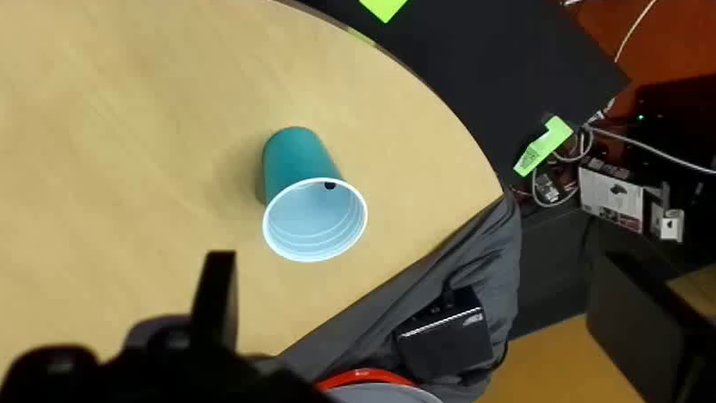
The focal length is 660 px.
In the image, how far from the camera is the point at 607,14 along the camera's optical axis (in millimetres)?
1600

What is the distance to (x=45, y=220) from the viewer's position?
0.654m

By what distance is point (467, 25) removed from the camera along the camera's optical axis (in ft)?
3.001

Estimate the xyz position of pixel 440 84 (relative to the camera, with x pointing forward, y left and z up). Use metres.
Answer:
(0.962, -0.117, 0.168)

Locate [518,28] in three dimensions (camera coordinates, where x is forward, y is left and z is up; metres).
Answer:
(0.941, -0.220, 0.241)

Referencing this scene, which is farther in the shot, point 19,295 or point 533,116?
point 533,116

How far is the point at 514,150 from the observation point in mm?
1080

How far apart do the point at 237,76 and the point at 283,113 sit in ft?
0.210

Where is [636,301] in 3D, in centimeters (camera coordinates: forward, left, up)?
(14.5, -5.8, -2.1)

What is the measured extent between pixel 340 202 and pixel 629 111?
1.400 metres

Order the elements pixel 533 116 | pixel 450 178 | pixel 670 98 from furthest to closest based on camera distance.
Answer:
1. pixel 670 98
2. pixel 533 116
3. pixel 450 178

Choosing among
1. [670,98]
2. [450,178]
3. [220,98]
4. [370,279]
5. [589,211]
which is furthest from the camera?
[589,211]

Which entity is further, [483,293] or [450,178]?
[483,293]

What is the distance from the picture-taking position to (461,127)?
73.8 centimetres

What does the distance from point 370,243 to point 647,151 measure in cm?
120.3

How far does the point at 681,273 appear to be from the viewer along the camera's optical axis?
7.114 ft

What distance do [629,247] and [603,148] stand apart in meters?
0.431

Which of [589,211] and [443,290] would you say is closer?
[443,290]

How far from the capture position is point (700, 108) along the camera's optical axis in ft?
5.492

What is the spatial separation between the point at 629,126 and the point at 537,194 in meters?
0.286

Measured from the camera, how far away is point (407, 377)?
93.9 centimetres

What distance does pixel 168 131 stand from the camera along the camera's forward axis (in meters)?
0.632

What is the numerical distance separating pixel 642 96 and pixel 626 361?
5.855ft
